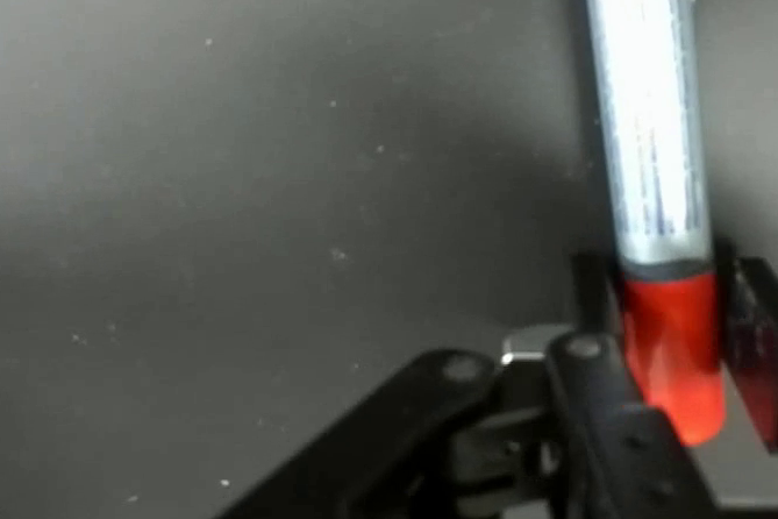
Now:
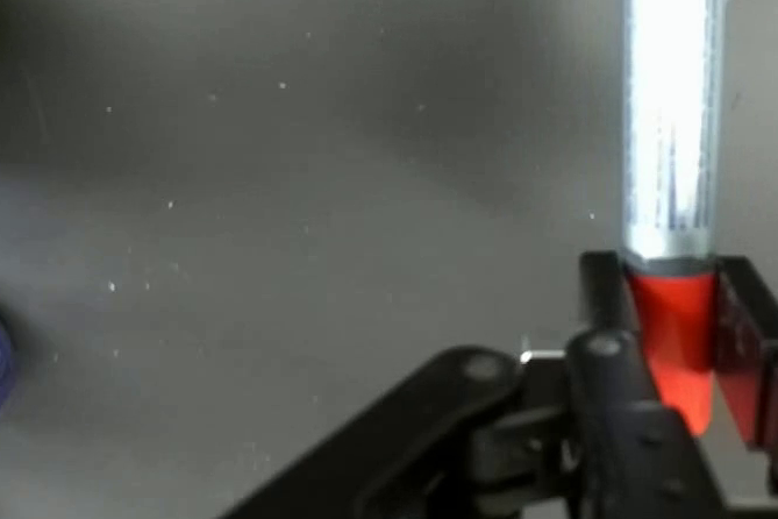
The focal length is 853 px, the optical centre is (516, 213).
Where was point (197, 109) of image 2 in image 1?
[111, 514]
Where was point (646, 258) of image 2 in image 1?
moved
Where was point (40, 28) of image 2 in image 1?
out of view
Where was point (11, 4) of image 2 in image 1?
out of view
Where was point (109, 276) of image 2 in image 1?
out of view
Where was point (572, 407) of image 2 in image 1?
on the gripper
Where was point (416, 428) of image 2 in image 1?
on the gripper
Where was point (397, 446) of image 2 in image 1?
on the gripper
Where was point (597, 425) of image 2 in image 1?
on the gripper
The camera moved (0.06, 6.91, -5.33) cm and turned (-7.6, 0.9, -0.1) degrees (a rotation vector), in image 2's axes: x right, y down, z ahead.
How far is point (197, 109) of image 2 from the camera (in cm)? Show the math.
In image 1: (111, 514)
Lens distortion: small
Corrected for the turn = (111, 514) rotated by (7.6, -0.9, 0.1) degrees = (109, 393)
Parallax in y = 393 - 109 = 284 px
Pixels from centre = 393 - 213 = 180 px
Depth = (focal length * move down - pixels from centre * move ahead) / parallax = (853 * 6.91 - 180 * (-5.33)) / 284 = (5894.23 - (-959.4)) / 284 = 6853.63 / 284 = 24.1 cm
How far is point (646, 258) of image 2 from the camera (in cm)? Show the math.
In image 1: it moved, so can't triangulate
Depth by eye ≈ 16.2 cm
